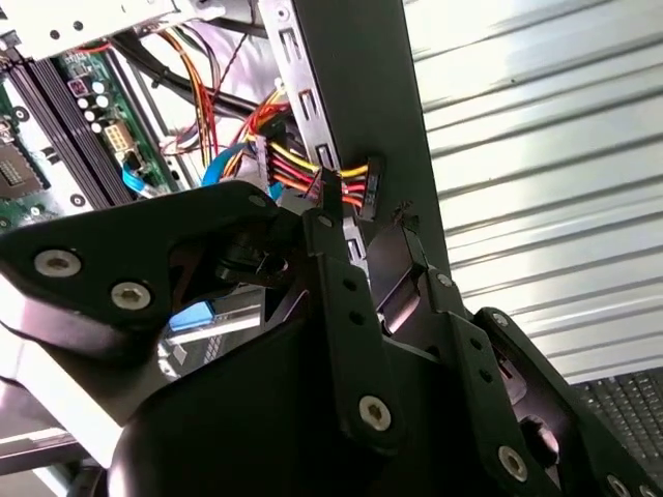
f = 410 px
Guess how far the point at (471, 94) is from the lens. No need to be exact. Reply in plain English. Around 0.33 m.
Estimate the distance between the camera and the point at (428, 217). No need to be exact. Reply in plain English. Looks like 0.18 m.
Seen from the camera, which is farther off, the point at (177, 38) or the point at (534, 307)? Reply in plain English. The farther one is the point at (534, 307).
Is the gap between the camera and the point at (424, 216) smaller than 0.1 m? True or false? false
Estimate the distance between the camera and the point at (211, 24). No need to be exact. Reply in plain English. I'd say 0.29 m.
Give the 3D distance separating the point at (428, 217) and the point at (630, 473). No need to be exact. Reply in plain English. The distance is about 0.12 m.
